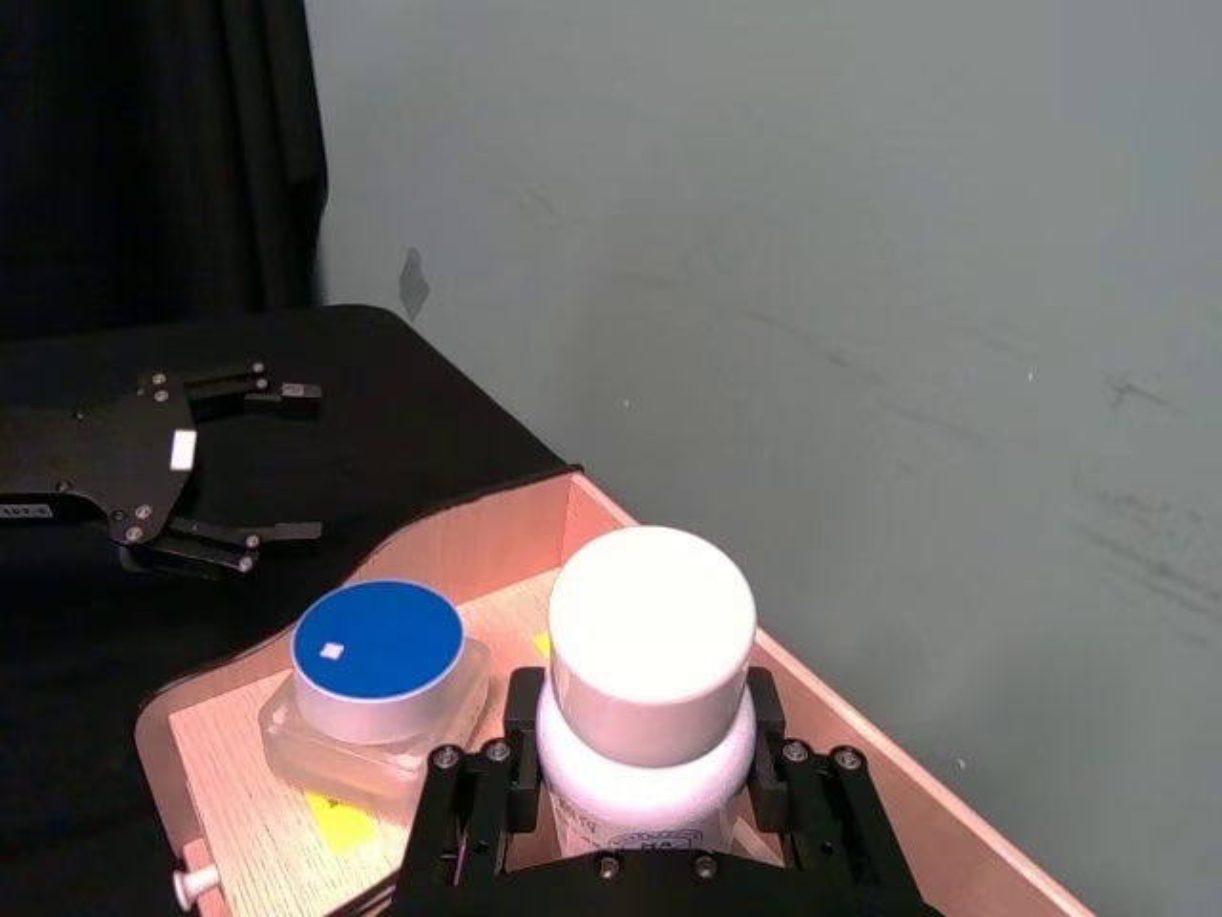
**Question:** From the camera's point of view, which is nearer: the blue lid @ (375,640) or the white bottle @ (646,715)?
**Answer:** the white bottle

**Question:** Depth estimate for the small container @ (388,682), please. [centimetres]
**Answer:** 22.4 cm

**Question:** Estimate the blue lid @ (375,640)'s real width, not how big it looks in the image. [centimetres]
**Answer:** 5.2 cm

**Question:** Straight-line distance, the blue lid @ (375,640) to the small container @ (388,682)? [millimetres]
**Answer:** 18 mm

